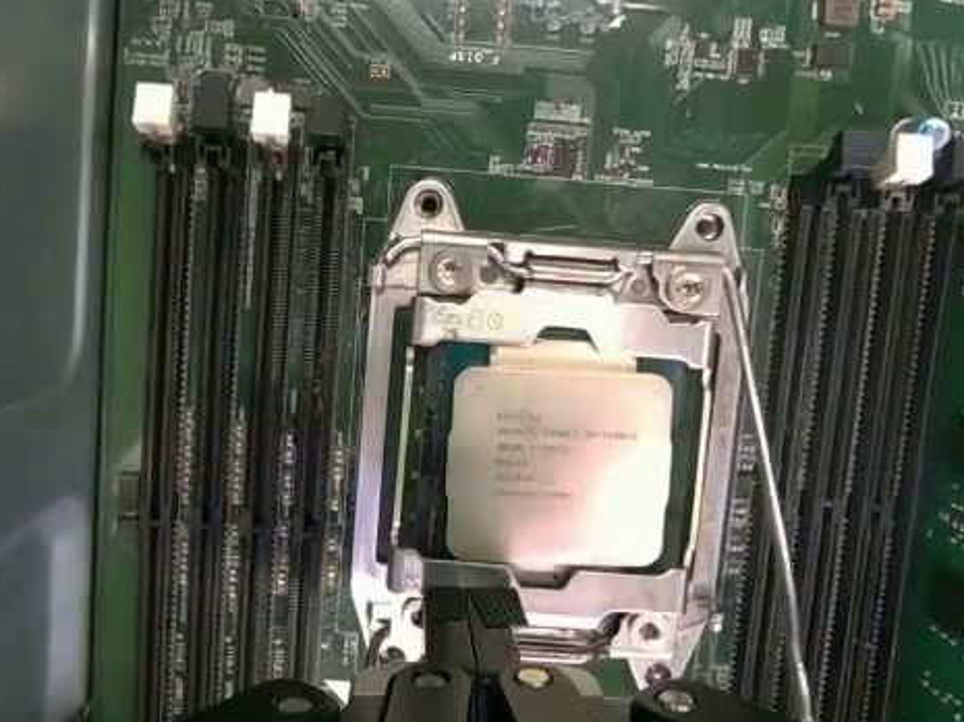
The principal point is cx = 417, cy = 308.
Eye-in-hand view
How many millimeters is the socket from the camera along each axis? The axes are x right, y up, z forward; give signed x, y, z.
(-5, -23, 166)
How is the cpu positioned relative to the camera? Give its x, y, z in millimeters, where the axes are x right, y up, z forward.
(29, -30, 162)
